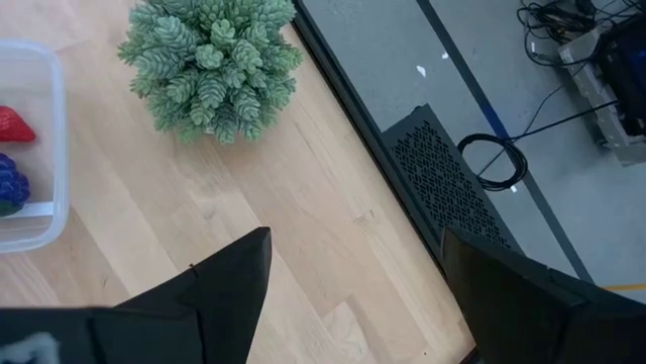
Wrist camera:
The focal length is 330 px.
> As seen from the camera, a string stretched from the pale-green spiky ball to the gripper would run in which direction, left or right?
right
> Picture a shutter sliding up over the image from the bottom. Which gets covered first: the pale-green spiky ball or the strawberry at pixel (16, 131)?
the strawberry
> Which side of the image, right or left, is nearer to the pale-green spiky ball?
left
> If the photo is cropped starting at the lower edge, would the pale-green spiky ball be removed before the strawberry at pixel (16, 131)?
no
